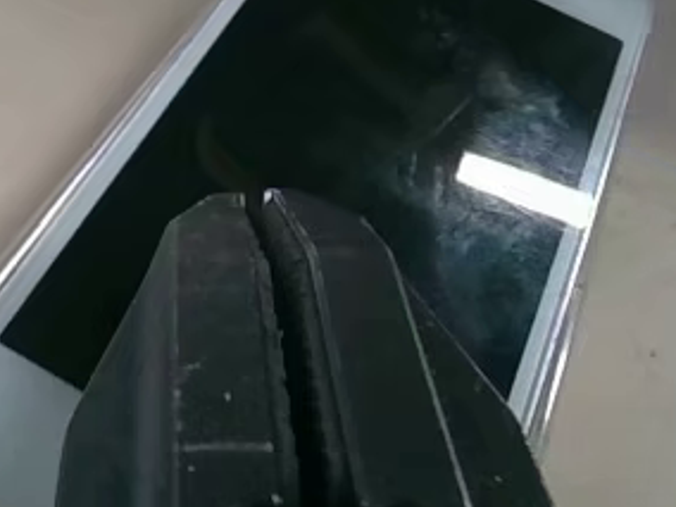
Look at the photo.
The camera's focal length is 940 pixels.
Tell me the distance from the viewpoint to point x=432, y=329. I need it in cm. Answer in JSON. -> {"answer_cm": 7.2}
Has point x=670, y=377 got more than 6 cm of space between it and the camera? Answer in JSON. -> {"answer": true}
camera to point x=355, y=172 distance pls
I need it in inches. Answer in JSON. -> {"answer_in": 4.9}
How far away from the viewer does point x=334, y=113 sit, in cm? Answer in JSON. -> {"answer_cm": 12.8}
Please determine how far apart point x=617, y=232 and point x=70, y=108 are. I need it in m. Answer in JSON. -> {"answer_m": 0.080}
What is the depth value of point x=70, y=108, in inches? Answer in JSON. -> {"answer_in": 4.7}
